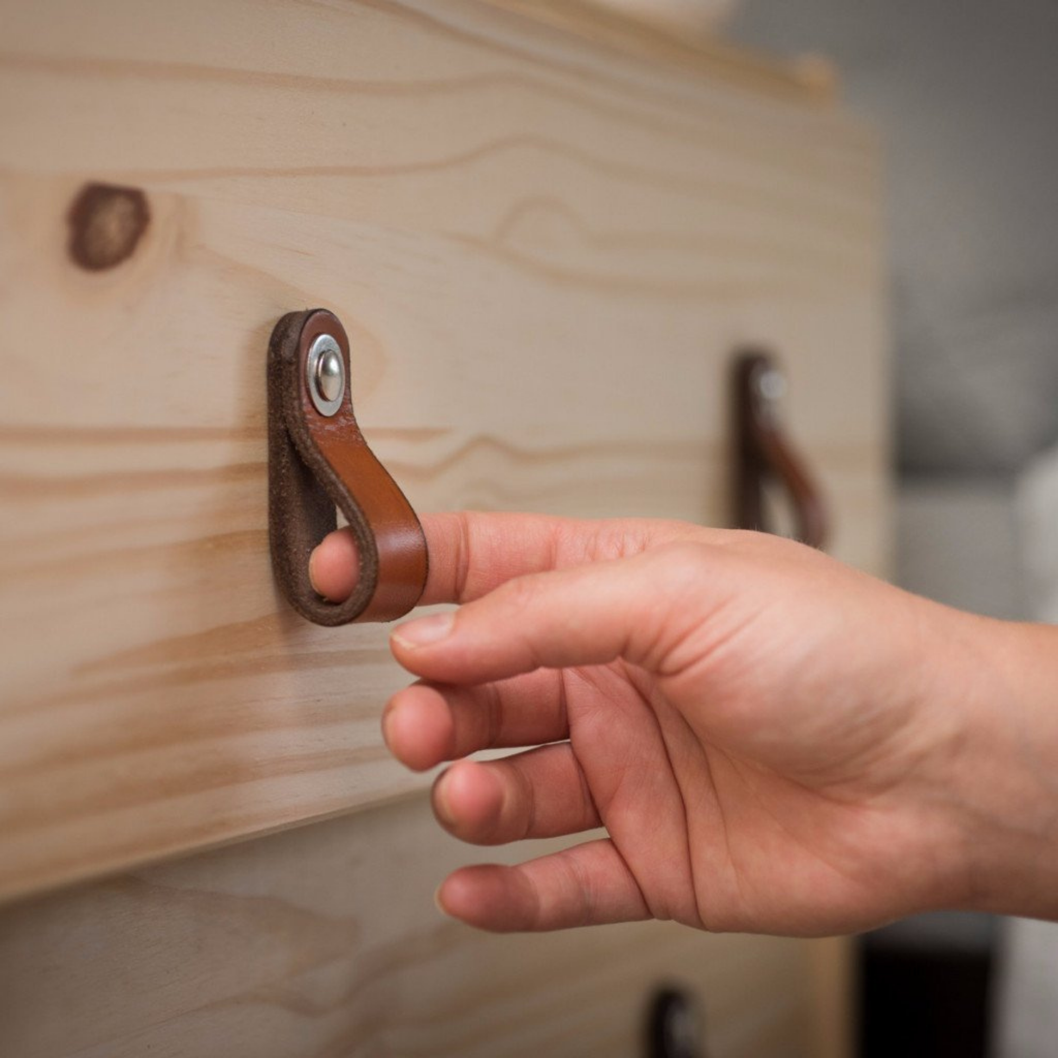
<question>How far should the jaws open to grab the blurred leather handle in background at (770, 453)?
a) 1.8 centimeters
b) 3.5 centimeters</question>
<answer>a</answer>
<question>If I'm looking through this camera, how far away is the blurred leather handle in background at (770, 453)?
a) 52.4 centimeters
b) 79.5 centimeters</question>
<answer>a</answer>
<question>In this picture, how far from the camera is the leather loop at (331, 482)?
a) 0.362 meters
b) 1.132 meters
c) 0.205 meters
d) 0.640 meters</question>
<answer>a</answer>
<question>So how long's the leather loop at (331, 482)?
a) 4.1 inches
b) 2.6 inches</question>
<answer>b</answer>
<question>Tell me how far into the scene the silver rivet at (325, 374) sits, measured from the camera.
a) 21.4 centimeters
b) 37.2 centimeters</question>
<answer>b</answer>
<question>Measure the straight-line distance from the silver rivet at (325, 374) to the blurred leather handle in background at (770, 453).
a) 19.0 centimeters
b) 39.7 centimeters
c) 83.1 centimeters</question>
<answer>a</answer>
